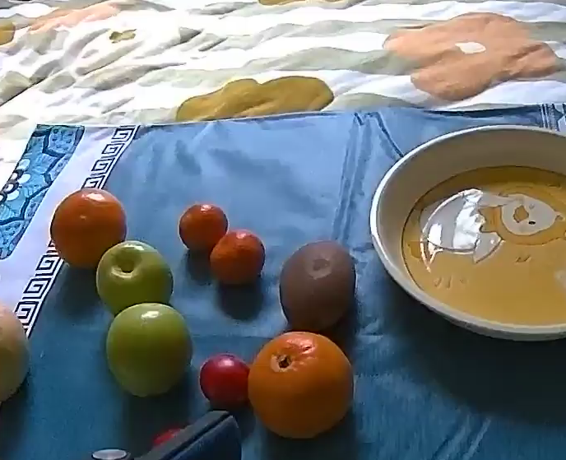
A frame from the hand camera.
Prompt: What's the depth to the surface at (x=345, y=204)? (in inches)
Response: ~18.5 in.

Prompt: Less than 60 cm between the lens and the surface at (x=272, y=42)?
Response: No.

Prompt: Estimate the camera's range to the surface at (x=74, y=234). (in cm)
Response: ~45.1 cm.

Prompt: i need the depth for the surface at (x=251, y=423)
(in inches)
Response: ~13.6 in.

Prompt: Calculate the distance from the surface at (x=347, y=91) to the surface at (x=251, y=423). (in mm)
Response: ~695 mm.

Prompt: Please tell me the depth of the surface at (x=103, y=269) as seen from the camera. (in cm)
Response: ~40.3 cm.

